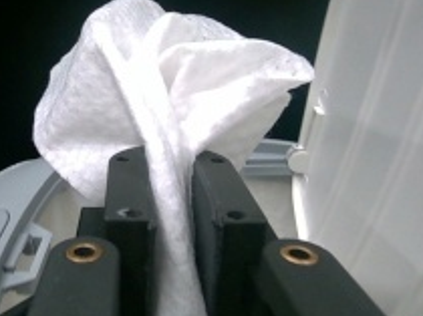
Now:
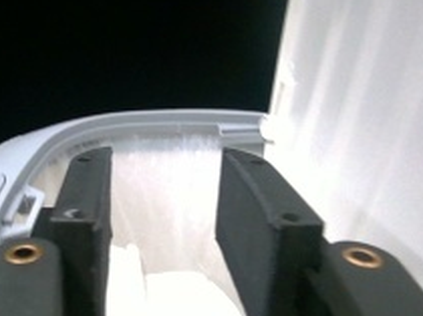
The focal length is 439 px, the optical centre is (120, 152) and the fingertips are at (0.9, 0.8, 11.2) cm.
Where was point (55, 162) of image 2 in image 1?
[64, 190]
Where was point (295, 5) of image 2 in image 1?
[330, 28]
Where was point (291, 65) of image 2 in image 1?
[324, 93]
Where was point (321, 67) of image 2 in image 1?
[364, 99]
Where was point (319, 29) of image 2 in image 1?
[360, 56]
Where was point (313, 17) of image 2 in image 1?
[351, 43]
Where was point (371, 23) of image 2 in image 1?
out of view
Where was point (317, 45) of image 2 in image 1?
[357, 74]
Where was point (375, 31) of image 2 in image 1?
out of view
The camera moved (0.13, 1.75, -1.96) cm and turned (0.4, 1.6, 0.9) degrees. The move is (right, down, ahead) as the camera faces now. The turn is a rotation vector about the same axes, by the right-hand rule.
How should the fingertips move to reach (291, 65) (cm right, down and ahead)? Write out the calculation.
Same point in image 1: (324, 93)
Lens distortion: small
Corrected for the turn = (324, 93) rotated by (-0.4, -1.6, -0.9) degrees = (308, 94)
Parallax in y = 94 − 65 = 29 px
Pixels from centre = 94 − 152 = -58 px
Depth = (focal length × move down − pixels from centre × move ahead) / parallax = (439 × 1.75 − (-58) × (-1.96)) / 29 = (768.25 − 113.68) / 29 = 654.57 / 29 = 22.6 cm
Right of the camera = (x − centre x) × depth / focal length = (291 − 120) × 22.6 / 439 = 8.8 cm
Down from the camera = (y − centre y) × depth / focal length = (65 − 152) × 22.6 / 439 = -4.5 cm
Offset = (right, down, depth) − fingertips = (8.8, -4.5, 22.6) − (0.9, 0.8, 11.2) = (7.9, -5.3, 11.4) cm
Would the fingertips close on that exact spot? no
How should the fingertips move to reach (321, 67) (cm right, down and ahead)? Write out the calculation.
Same point in image 1: (364, 99)
Lens distortion: small
Corrected for the turn = (364, 99) rotated by (-0.4, -1.6, -0.9) degrees = (347, 99)
Parallax in y = 99 − 67 = 32 px
Pixels from centre = 99 − 152 = -53 px
Depth = (focal length × move down − pixels from centre × move ahead) / parallax = (439 × 1.75 − (-53) × (-1.96)) / 32 = (768.25 − 103.88) / 32 = 664.37 / 32 = 20.8 cm
Right of the camera = (x − centre x) × depth / focal length = (321 − 120) × 20.8 / 439 = 9.5 cm
Down from the camera = (y − centre y) × depth / focal length = (67 − 152) × 20.8 / 439 = -4.0 cm
Offset = (right, down, depth) − fingertips = (9.5, -4.0, 20.8) − (0.9, 0.8, 11.2) = (8.6, -4.8, 9.6) cm
Would the fingertips close on that exact spot? no
